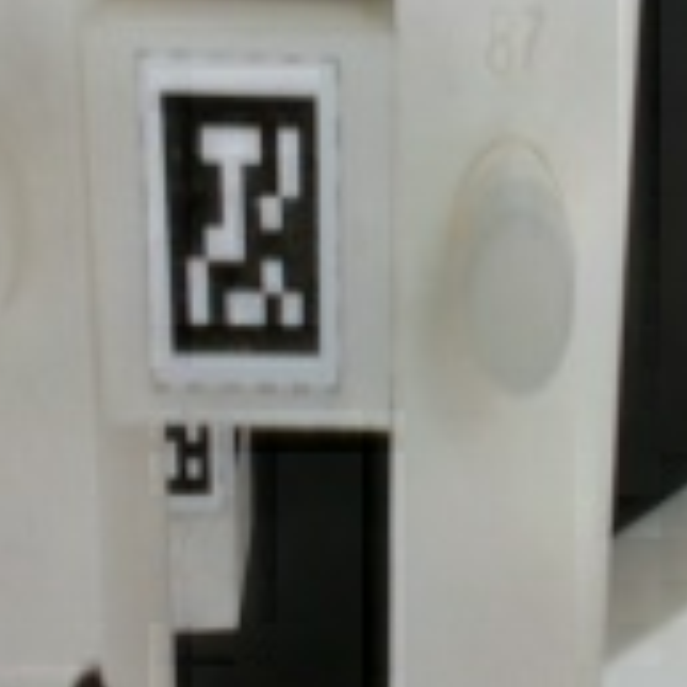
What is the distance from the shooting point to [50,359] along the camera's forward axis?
4.42 inches

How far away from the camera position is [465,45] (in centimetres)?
10.2

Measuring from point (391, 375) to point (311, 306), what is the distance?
0.01m

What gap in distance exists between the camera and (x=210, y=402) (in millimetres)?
113

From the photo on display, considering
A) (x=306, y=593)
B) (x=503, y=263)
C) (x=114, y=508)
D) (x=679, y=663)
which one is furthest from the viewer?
(x=306, y=593)

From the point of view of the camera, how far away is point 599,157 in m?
0.10

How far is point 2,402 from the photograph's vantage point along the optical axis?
0.373 feet

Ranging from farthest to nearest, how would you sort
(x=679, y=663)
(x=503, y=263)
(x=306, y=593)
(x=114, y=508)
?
1. (x=306, y=593)
2. (x=679, y=663)
3. (x=114, y=508)
4. (x=503, y=263)

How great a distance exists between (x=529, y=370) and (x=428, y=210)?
0.02m

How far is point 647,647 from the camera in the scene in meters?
0.19

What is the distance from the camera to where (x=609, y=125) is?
0.334ft

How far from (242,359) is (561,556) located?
4.6 centimetres

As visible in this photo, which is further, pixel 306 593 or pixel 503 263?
pixel 306 593

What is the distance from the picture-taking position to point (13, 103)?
0.352 ft

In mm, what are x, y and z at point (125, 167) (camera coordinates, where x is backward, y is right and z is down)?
(-108, -27, -12)

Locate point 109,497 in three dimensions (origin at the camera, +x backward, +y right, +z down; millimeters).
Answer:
(-118, -32, 12)

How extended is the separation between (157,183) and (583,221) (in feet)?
0.18

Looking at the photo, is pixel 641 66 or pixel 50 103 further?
pixel 641 66

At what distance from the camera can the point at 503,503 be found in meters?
0.11

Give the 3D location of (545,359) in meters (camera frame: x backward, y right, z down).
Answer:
(-0.092, 0.023, 0.001)

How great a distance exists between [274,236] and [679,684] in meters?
0.13

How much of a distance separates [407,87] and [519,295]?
0.02 meters
